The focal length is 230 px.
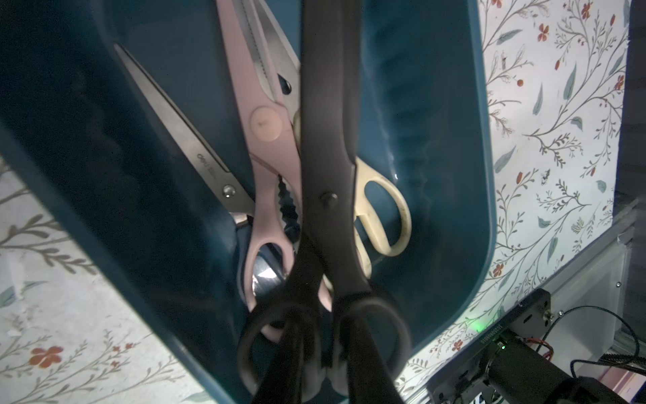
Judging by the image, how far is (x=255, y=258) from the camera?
143 millimetres

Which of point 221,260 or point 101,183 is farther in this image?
point 221,260

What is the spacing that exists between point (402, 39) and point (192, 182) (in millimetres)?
136

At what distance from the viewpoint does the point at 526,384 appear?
22.9 centimetres

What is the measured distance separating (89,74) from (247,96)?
0.068 meters

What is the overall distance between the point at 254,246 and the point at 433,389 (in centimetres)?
26.4

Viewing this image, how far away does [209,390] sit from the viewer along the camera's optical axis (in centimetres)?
9.6

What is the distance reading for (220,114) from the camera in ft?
0.407

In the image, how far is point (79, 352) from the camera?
0.430 ft

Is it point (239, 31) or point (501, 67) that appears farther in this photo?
point (501, 67)

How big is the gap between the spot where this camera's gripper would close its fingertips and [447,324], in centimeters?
7.9

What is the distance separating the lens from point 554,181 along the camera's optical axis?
249 mm

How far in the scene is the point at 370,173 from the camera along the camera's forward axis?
15.4cm

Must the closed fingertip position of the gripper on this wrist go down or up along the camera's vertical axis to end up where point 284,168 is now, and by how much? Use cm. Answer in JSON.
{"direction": "up", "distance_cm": 6.6}

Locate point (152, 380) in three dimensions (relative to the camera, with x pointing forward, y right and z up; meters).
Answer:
(0.149, -0.113, -0.111)

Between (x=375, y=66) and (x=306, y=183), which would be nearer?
(x=306, y=183)

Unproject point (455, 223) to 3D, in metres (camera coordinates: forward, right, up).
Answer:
(0.142, 0.084, -0.013)

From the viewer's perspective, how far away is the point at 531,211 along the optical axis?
24.7cm

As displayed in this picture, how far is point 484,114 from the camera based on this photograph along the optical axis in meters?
0.105

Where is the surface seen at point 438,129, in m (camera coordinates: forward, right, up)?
(0.126, 0.064, 0.038)

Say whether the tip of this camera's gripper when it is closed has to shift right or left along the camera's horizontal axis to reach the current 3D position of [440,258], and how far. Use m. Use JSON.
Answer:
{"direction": "right", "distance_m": 0.078}

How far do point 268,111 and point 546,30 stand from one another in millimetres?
255

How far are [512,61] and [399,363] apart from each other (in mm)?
238

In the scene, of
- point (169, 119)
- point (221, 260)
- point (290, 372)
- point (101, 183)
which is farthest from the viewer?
point (221, 260)

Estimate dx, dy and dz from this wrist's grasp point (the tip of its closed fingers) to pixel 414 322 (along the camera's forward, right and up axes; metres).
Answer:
(0.038, 0.054, -0.016)

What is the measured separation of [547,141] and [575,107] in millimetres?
46

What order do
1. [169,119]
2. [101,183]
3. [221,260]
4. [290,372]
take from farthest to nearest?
[221,260]
[169,119]
[101,183]
[290,372]
